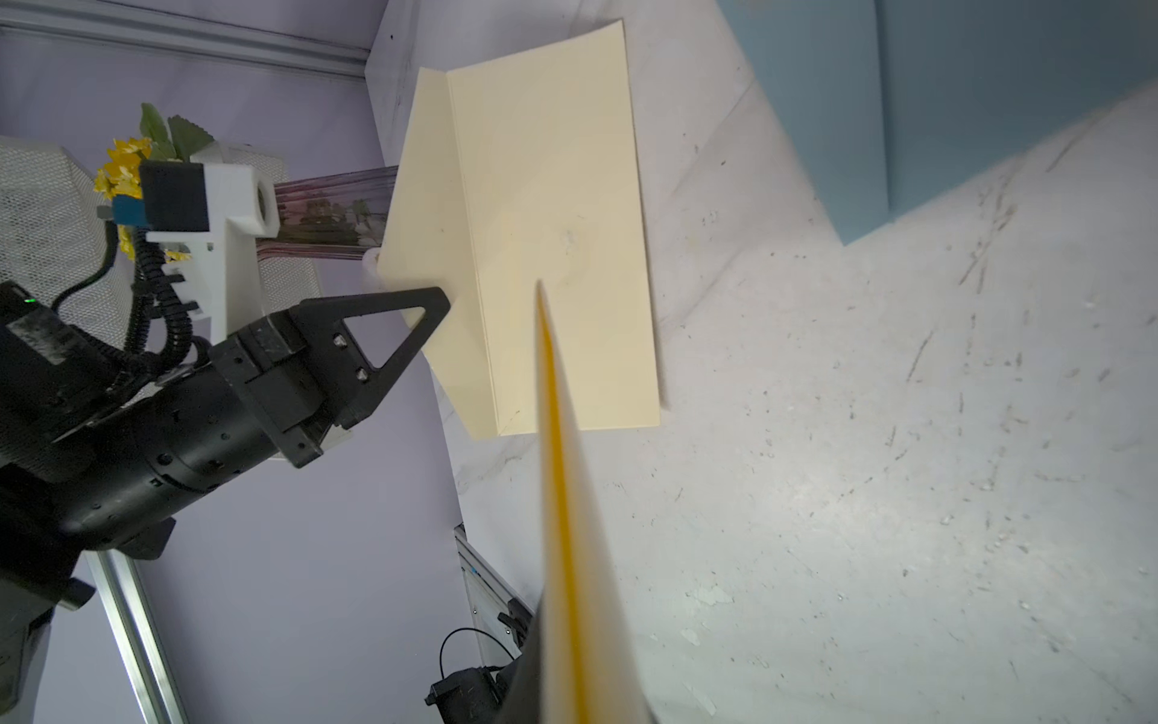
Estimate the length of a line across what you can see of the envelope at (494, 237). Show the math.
True span ≈ 15.8 cm
Edge pixels: (380, 249), (644, 222)
Span in the image = √((644 - 380)² + (249 - 222)²) = 265 px
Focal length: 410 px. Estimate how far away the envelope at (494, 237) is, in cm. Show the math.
Depth = focal length × true span / span in the image = 410 × 15.8 / 265 = 24.4 cm
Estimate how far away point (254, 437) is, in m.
0.207
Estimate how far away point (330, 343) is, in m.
0.216
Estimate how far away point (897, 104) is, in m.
0.144
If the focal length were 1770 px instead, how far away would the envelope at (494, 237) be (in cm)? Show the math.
Depth = focal length × true span / span in the image = 1770 × 15.8 / 265 = 105.5 cm
